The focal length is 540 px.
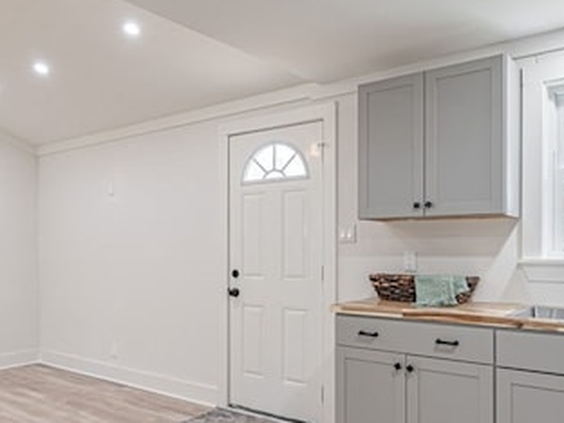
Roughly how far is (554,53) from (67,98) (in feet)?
11.9

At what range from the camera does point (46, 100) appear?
474 centimetres

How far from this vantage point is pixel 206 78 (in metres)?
3.98

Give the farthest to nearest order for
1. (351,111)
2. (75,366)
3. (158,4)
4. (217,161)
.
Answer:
(75,366) > (217,161) > (351,111) > (158,4)

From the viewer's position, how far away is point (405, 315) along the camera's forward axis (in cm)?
275

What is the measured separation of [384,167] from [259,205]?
1217mm

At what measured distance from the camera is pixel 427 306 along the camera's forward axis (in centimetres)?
288

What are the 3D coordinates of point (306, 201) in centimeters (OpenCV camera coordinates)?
(15, -6, 387)

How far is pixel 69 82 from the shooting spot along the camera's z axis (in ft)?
14.2

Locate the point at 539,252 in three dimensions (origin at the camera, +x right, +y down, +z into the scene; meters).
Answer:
(1.31, 0.22, 2.94)

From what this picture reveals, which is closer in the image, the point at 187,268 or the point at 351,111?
the point at 351,111

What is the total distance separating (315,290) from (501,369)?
1.51 m

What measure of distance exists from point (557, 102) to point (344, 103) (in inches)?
48.5

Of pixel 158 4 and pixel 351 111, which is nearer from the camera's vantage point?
pixel 158 4

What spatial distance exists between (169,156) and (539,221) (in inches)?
115

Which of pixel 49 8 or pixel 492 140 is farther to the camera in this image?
pixel 49 8

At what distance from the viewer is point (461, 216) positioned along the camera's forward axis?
2.94 m

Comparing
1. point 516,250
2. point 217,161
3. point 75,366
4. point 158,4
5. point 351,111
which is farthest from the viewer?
point 75,366

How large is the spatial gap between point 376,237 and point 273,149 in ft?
3.52

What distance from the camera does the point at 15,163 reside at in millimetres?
5659

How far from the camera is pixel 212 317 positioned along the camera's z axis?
4.29 metres

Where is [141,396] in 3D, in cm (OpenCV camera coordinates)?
(-121, 159, 446)

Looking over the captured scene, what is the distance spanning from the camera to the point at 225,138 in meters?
4.27
